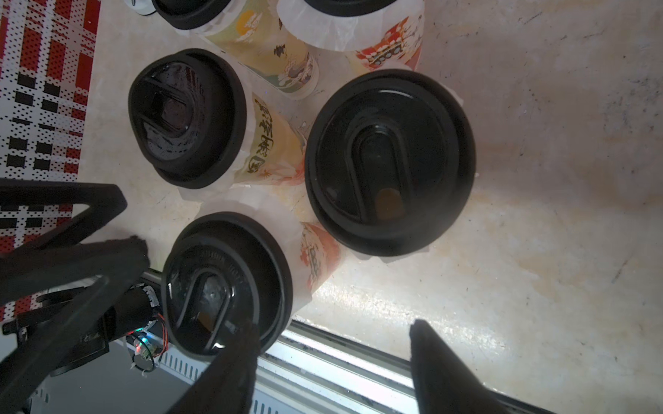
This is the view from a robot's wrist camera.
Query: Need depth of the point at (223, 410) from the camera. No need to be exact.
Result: 3 in.
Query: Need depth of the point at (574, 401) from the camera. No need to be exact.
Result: 10 in.
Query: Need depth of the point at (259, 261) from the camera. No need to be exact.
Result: 6 in.
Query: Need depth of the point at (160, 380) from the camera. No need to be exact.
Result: 16 in.
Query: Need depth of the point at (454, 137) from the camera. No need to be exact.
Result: 4 in.
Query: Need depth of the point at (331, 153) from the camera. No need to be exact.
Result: 5 in.
